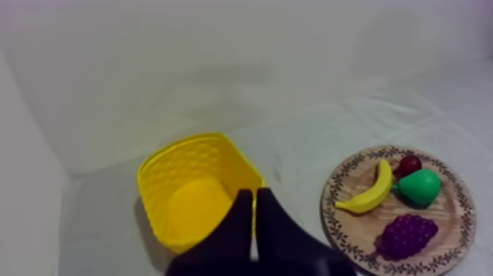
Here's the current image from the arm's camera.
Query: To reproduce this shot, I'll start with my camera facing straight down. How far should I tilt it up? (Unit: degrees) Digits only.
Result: 51
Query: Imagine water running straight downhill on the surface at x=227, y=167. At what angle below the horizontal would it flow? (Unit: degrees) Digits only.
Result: 77
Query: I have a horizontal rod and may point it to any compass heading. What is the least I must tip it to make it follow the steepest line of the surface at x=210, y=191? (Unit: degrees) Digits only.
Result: 1
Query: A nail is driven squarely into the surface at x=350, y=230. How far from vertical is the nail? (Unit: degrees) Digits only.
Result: 9
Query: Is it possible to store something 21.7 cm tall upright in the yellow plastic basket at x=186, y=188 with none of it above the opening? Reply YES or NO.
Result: NO
